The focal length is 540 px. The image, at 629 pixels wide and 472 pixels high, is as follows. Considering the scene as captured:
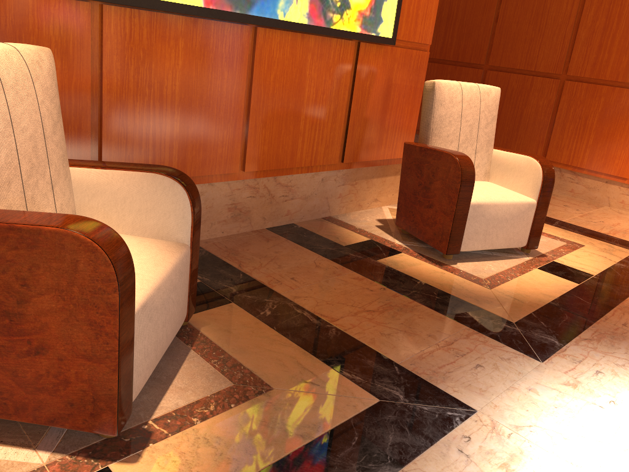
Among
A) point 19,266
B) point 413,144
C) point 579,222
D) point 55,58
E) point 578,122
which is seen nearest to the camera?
point 19,266

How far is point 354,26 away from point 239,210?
1.24 metres

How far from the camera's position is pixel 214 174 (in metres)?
2.84

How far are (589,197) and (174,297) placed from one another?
453 cm

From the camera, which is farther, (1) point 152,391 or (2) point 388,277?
(2) point 388,277

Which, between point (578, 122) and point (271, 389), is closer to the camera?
point (271, 389)

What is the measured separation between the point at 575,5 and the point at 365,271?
370cm

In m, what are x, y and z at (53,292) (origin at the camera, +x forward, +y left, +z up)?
(1.30, 0.62, -0.19)

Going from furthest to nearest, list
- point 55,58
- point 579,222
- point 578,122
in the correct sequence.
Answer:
point 578,122 → point 579,222 → point 55,58

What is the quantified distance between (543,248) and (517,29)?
108 inches

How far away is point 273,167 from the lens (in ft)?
10.1

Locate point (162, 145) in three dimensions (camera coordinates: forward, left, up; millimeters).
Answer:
(2557, 714, 320)

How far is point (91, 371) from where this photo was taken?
1356 mm

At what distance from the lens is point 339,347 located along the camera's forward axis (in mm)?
2054

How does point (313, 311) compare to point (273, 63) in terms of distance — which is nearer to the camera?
point (313, 311)

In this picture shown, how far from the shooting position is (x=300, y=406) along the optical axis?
5.55 ft

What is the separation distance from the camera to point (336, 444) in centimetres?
155

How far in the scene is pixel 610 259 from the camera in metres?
3.48

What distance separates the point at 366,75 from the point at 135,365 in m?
2.46

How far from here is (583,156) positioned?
16.5ft

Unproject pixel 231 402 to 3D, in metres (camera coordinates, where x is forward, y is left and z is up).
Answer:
(1.67, 0.26, -0.58)

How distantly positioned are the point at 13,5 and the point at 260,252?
154cm

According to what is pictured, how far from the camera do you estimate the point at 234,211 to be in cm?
303
